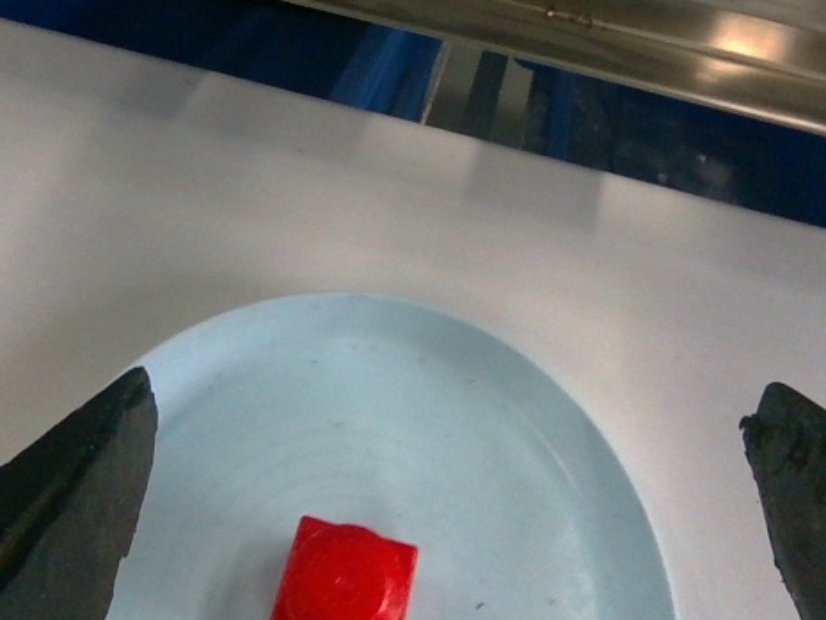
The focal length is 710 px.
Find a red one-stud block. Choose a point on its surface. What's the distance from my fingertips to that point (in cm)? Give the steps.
Where the fingertips would meet: pixel (451, 393), depth: about 10.1 cm
Red one-stud block: pixel (343, 588), depth: about 15.0 cm
Ahead = object depth - fingertip depth = 15.0 - 10.1 = 4.9 cm
Right of the fingertips: about -1.9 cm
Down from the fingertips: about 5.3 cm
Total distance = sqrt(ahead^2 + right^2 + down^2) = sqrt(4.9^2 + (-1.9)^2 + 5.3^2) = 7.5 cm
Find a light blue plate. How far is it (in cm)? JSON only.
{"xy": [517, 450], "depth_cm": 22.8}
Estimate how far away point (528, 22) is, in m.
0.227
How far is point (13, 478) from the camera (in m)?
0.075
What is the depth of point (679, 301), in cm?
27.0
